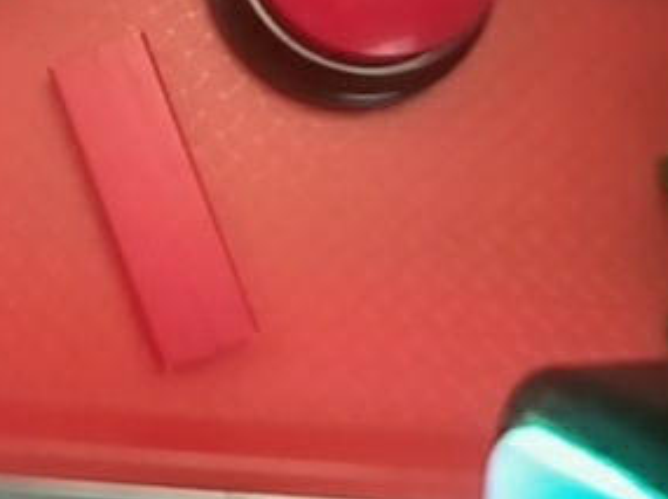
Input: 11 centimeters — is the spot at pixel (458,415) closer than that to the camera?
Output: Nope.
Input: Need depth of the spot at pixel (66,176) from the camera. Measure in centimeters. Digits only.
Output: 21.5
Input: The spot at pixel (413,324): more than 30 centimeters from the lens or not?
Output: Nope.
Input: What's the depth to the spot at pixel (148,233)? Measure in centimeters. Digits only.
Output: 20.7
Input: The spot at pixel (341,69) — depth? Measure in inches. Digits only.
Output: 8.4
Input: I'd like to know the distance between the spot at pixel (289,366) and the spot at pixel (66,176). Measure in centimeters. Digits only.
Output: 8.6
